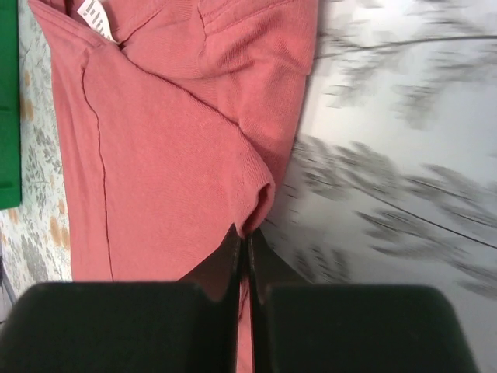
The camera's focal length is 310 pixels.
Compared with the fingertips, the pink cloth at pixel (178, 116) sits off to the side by 0.039 metres to the left.
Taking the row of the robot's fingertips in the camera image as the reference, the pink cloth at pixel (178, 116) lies above it.
